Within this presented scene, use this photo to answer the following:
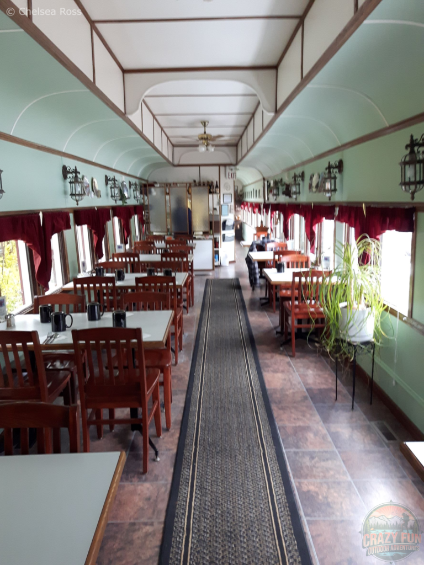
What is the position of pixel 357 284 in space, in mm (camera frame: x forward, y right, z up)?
(3404, 1274, -22)

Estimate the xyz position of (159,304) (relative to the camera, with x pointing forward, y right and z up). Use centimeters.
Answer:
(459, -62, -26)

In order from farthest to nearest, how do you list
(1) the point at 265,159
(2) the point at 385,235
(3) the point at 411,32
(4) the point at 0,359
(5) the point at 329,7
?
(1) the point at 265,159 > (2) the point at 385,235 > (4) the point at 0,359 > (5) the point at 329,7 > (3) the point at 411,32

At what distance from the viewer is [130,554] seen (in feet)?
6.89

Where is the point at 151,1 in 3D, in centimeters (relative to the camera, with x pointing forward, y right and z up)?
(323, -50, 234)

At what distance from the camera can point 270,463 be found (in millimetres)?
2777

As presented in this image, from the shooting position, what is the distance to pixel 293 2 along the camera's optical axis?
3311 millimetres

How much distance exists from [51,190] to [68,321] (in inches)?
83.6

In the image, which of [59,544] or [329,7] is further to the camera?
[329,7]

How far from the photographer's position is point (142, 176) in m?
10.7

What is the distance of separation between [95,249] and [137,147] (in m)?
2.20

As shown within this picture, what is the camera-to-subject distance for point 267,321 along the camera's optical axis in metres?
6.05

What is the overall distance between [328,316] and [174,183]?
27.7ft

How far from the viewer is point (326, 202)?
550 cm

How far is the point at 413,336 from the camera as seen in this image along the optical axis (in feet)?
10.3

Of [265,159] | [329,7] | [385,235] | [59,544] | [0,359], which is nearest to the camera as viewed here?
[59,544]

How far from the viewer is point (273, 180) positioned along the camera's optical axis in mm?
10039

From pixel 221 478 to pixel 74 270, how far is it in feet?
13.0

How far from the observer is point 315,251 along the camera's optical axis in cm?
664

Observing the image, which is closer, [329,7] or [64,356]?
[329,7]

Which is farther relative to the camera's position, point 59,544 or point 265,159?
point 265,159

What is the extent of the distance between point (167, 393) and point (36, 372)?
1.15 meters

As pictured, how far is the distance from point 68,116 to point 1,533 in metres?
4.19
